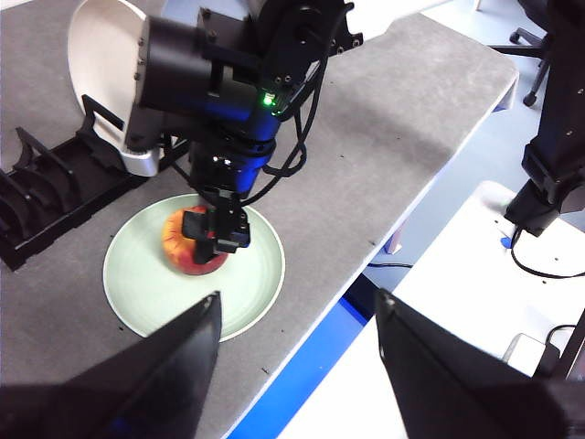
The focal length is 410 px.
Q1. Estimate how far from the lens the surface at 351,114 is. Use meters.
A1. approx. 0.705 m

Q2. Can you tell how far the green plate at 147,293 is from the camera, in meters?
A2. approx. 0.467 m

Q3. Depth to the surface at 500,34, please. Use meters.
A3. approx. 2.616 m

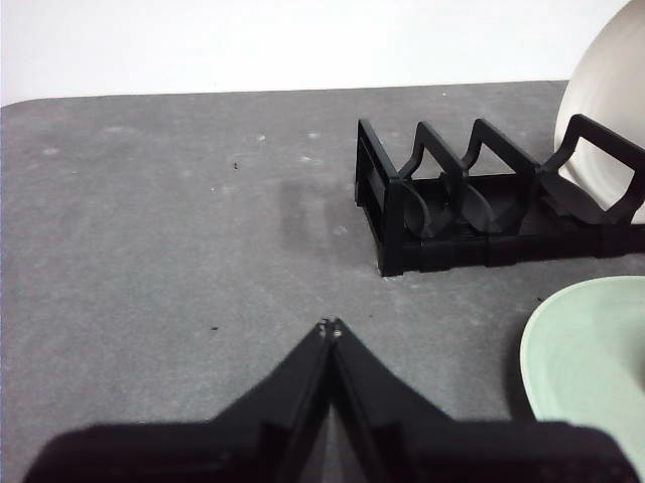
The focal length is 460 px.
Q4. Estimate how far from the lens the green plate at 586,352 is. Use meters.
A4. approx. 0.267 m

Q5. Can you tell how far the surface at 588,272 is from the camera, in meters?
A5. approx. 0.339 m

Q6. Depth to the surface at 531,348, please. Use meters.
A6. approx. 0.248 m

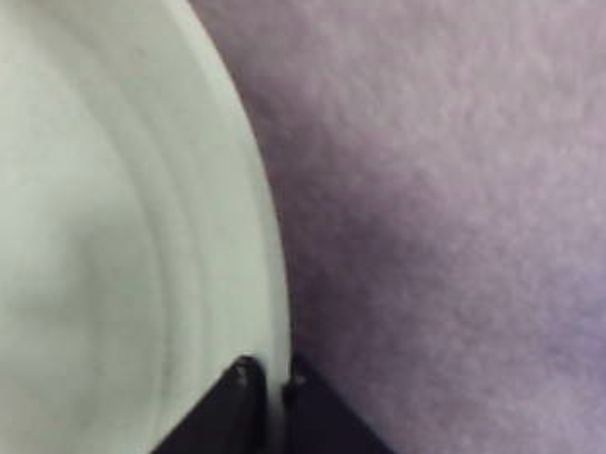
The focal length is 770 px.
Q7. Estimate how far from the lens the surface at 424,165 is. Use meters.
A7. approx. 0.161 m

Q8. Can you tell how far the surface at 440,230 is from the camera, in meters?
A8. approx. 0.160 m

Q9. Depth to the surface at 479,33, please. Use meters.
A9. approx. 0.163 m

